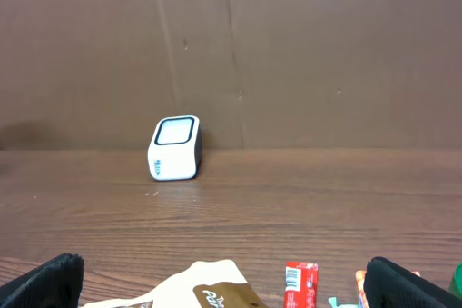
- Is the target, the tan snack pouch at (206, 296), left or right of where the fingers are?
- That's left.
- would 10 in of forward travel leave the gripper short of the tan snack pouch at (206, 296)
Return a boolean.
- False
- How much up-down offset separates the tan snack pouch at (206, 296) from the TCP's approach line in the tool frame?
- Estimate: 6.2 in down.
